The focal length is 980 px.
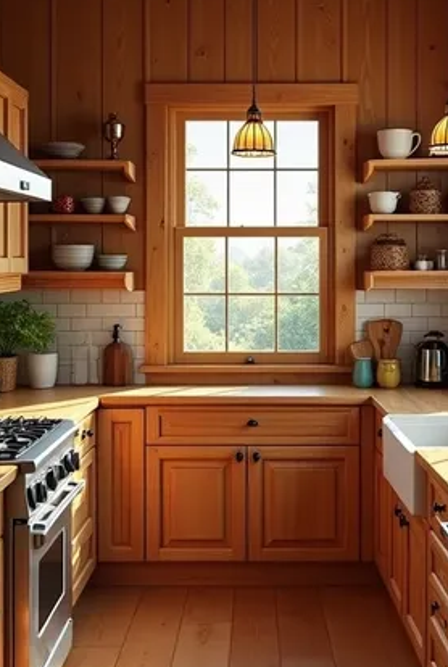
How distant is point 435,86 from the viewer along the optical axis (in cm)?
511

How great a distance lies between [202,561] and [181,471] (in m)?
0.45

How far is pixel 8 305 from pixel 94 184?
803 millimetres

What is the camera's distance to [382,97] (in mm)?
5128

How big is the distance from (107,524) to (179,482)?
0.41 metres

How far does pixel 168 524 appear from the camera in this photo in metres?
4.74

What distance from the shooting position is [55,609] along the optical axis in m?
3.59

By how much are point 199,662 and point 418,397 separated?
5.48 feet

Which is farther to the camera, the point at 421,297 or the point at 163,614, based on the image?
the point at 421,297

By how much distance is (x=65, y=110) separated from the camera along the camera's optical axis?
5.18m

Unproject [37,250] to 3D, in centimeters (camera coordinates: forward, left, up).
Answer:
(522, 99, 44)

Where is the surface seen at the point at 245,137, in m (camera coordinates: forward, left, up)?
(4.32, -0.10, 0.87)

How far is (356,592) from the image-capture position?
4.69 meters

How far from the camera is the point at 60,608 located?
369 centimetres

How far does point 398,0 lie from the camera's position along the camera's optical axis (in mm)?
5094

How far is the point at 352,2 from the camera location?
201 inches

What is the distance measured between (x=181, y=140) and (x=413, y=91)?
1.26 metres

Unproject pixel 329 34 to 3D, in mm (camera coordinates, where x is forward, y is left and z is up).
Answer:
(5120, -556, 1576)

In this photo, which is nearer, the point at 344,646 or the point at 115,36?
the point at 344,646

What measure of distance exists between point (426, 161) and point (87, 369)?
81.4 inches

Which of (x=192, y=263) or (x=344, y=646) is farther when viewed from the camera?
(x=192, y=263)
